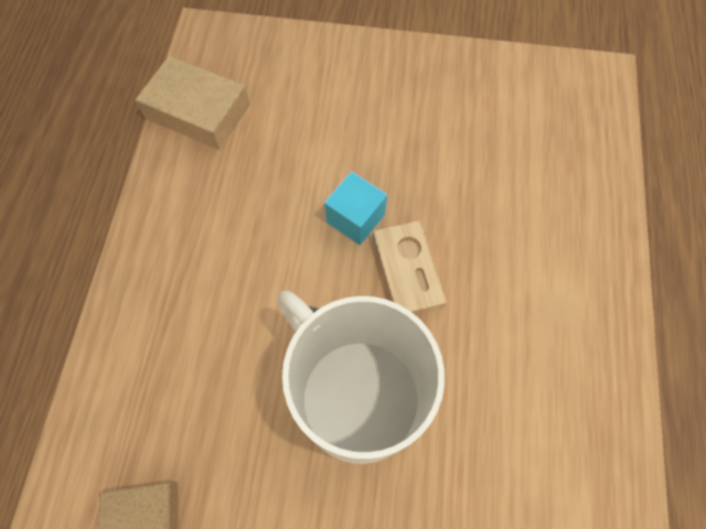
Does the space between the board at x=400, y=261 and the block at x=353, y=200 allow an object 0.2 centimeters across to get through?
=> Yes
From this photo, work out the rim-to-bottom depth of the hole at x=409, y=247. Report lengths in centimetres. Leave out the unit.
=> 0.8
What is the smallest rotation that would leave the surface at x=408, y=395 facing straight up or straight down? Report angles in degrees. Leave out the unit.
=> 0
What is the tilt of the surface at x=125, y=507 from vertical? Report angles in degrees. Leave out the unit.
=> 90
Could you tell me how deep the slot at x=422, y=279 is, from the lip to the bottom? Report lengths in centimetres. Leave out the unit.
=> 0.6
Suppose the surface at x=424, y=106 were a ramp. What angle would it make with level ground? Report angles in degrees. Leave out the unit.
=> 0
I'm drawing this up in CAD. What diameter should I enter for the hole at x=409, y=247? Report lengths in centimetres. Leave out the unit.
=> 1.9
